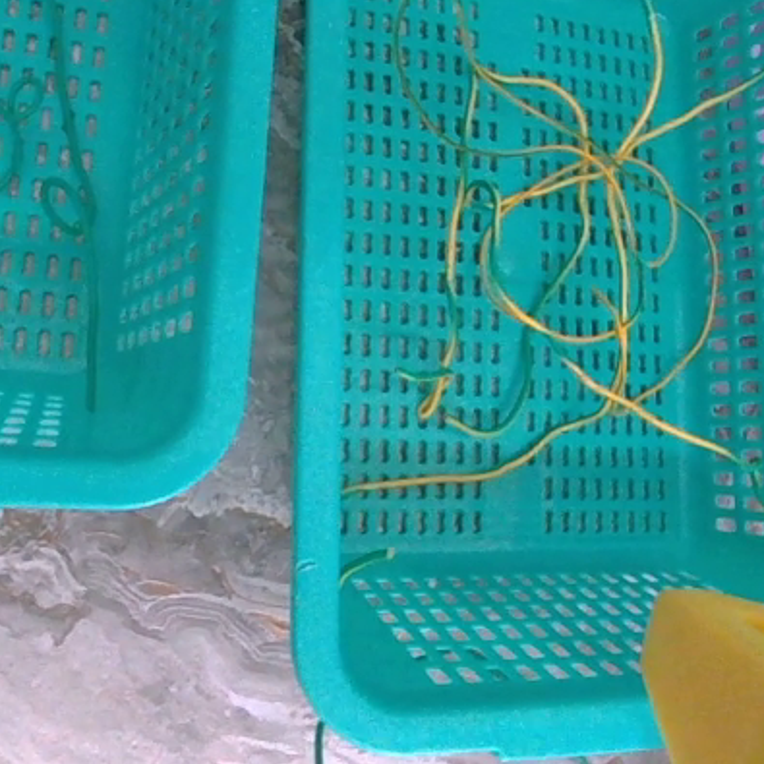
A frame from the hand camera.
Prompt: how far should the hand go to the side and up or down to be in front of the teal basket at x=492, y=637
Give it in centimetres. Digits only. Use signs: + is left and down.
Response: -7.3, 13.5

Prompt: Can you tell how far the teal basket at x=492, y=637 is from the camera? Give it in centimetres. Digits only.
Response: 26.5

